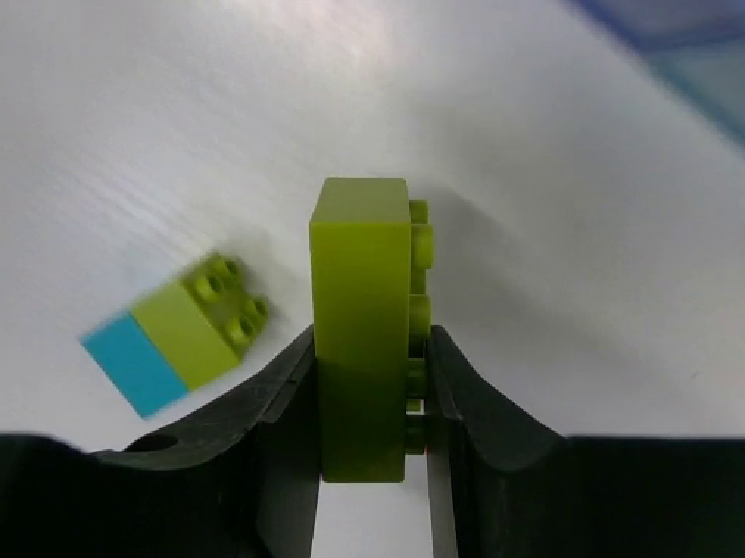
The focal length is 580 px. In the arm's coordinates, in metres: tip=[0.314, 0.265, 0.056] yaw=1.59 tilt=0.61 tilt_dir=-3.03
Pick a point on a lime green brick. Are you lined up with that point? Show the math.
Lime green brick: pixel (200, 318)
Going straight down, the gripper lands at: (376, 337)
Offset right in the image ≈ -0.051 m
Offset up in the image ≈ 0.000 m
Image right, in the arm's axes = (cos(yaw), sin(yaw)) = (cos(1.59), sin(1.59)) = (-0.019, 1.000)
Image up, in the arm's axes = (-sin(yaw), cos(yaw)) = (-1.000, -0.019)
Move = offset right * image right + offset up * image up = -0.051 * (-0.019, 1.000) + 0.000 * (-1.000, -0.019) = (0.001, -0.051) m
New position = tip + move = (0.314, 0.265) + (0.001, -0.051) = (0.315, 0.214) m
Distance to move = sqrt(0.001^2 + (-0.051)^2) = 0.051 m
Lined up (within 0.02 m)? 0.051 >= 0.02, so no
